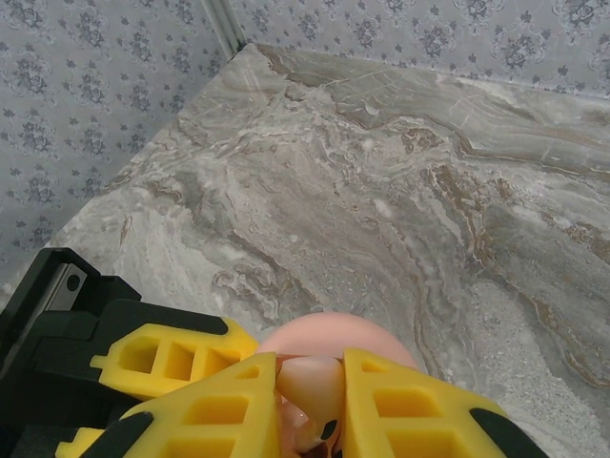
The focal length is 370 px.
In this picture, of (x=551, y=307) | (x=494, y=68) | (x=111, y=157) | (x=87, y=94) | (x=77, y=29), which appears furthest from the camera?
(x=111, y=157)

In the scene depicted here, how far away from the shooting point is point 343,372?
0.273 ft

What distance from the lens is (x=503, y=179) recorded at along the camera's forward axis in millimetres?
432

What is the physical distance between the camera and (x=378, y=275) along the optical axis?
40.6cm

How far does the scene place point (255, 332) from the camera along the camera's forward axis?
405 millimetres

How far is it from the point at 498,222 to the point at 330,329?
369 millimetres

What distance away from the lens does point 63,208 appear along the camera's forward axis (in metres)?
0.64

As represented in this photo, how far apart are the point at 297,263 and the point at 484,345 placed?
211 millimetres

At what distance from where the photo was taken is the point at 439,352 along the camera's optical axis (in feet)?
1.14

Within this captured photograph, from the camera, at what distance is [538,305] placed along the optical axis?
0.35m

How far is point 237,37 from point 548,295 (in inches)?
28.89

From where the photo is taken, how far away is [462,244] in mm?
400

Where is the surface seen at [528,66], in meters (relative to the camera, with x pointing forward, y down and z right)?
(0.499, -0.221, 0.301)

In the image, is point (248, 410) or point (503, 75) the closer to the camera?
point (248, 410)

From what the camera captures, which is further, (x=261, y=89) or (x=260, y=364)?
(x=261, y=89)

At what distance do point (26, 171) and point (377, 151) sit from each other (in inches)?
21.18

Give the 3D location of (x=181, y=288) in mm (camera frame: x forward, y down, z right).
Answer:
(462, 74, -155)

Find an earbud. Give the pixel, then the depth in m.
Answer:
(307, 388), 0.082 m
